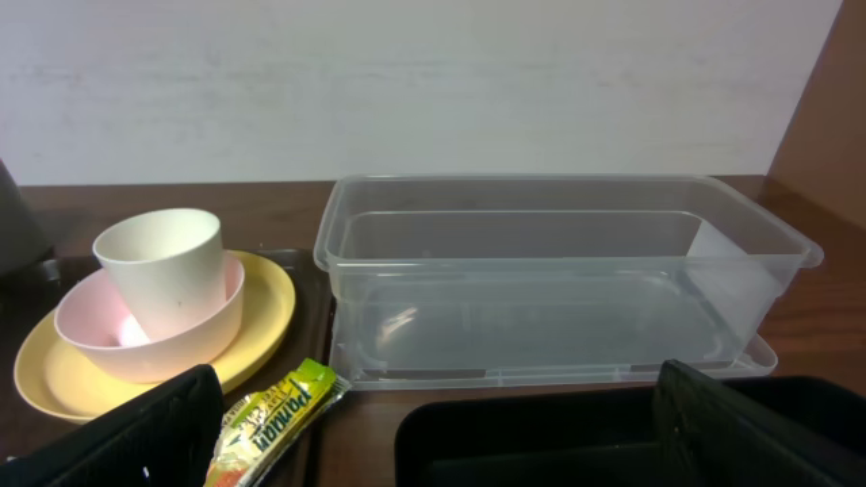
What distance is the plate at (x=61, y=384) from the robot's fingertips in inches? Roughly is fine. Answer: 12
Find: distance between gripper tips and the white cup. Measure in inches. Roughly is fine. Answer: 10
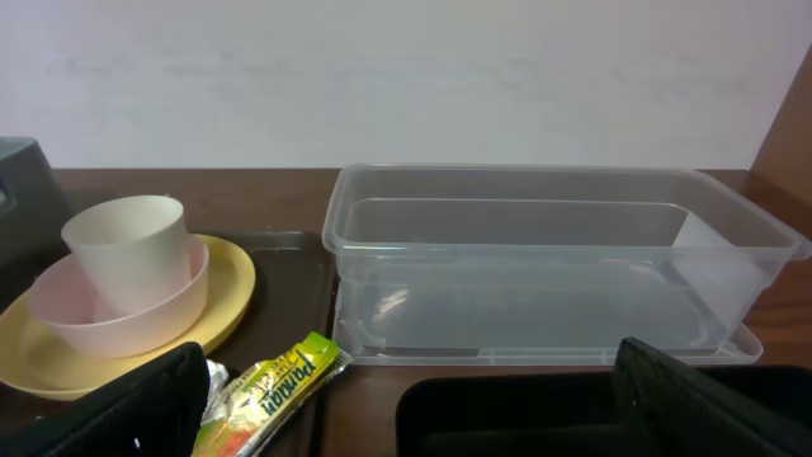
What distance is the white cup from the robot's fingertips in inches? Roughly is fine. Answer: 10
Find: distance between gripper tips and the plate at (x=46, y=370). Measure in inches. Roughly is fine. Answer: 12
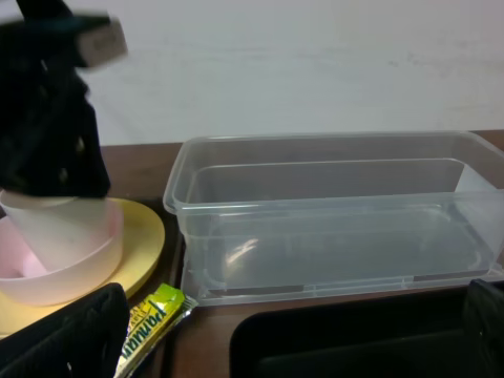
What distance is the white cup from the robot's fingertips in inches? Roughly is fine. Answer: 10
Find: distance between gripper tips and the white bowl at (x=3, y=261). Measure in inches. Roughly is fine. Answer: 13
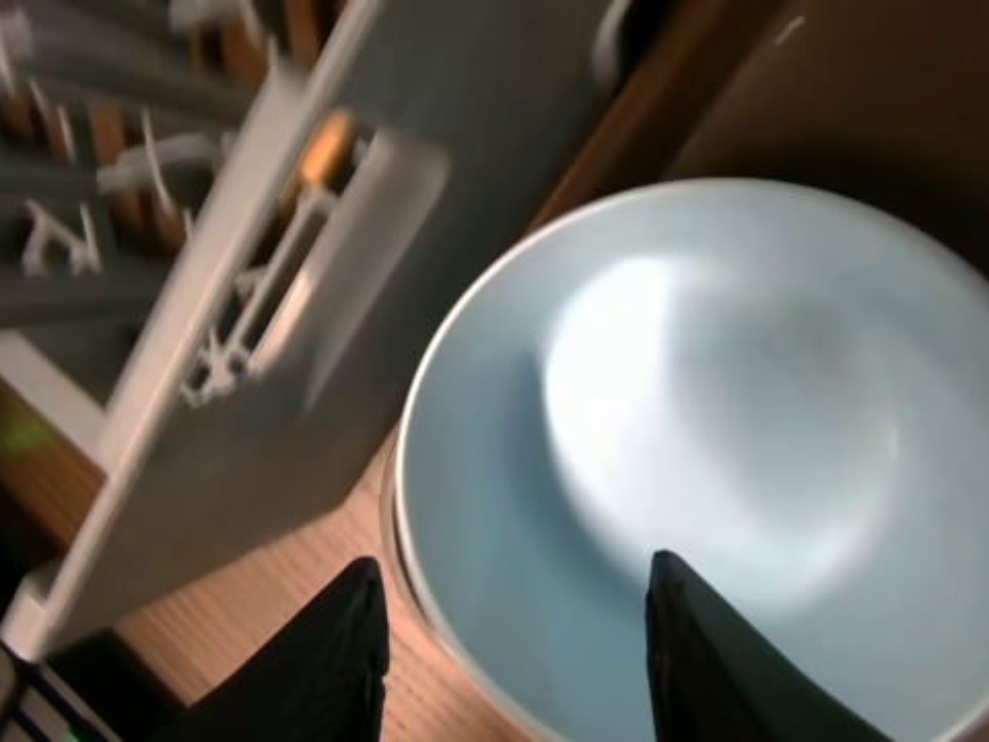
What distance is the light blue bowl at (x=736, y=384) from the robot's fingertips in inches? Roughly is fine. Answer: 4
